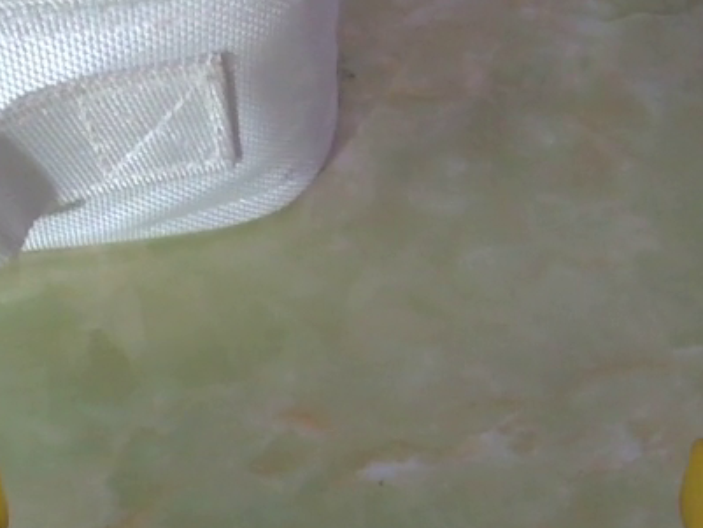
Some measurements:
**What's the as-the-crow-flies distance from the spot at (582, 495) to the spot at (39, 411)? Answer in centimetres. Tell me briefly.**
Measured point to point, the spot at (582, 495) and the spot at (39, 411) are 12.5 centimetres apart.

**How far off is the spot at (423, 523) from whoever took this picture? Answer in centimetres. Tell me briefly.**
The depth of the spot at (423, 523) is 15.0 centimetres.

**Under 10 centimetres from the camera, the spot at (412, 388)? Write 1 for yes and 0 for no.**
0

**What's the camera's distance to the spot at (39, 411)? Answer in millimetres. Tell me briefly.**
From the lens, the spot at (39, 411) is about 159 millimetres away.

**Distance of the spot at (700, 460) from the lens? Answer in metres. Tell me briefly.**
The estimated depth of the spot at (700, 460) from the camera is 0.093 metres.

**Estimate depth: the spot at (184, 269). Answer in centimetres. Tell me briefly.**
Measured from the camera, the spot at (184, 269) is 18.3 centimetres away.

